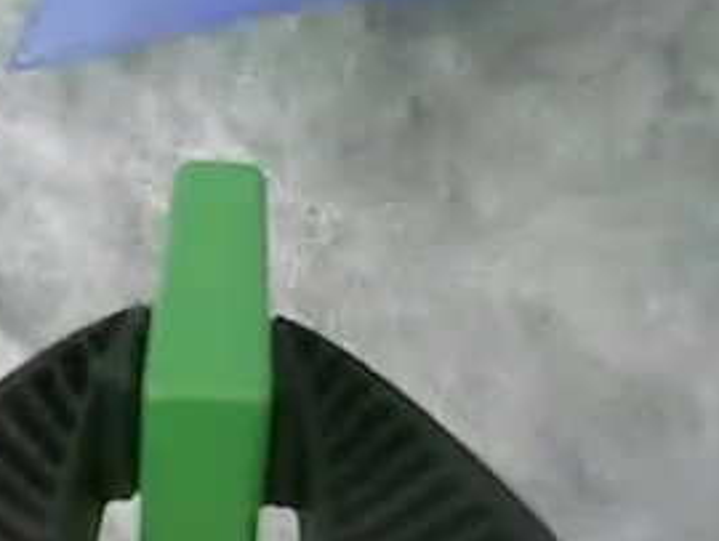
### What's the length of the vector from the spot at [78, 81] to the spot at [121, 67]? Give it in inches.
The spot at [78, 81] and the spot at [121, 67] sit about 0.2 inches from each other.

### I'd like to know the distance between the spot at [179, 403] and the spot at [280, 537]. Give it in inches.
The actual distance between the spot at [179, 403] and the spot at [280, 537] is close to 3.3 inches.

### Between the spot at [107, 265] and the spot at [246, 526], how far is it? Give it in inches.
The distance of the spot at [246, 526] from the spot at [107, 265] is about 2.3 inches.

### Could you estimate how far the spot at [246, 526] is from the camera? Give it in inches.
In camera coordinates, the spot at [246, 526] has a depth of 4.3 inches.

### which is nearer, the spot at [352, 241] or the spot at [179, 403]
Checking the spot at [352, 241] against the spot at [179, 403], the one with less depth is the spot at [179, 403].

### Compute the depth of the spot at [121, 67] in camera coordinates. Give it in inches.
The spot at [121, 67] has a depth from the camera of 5.8 inches.

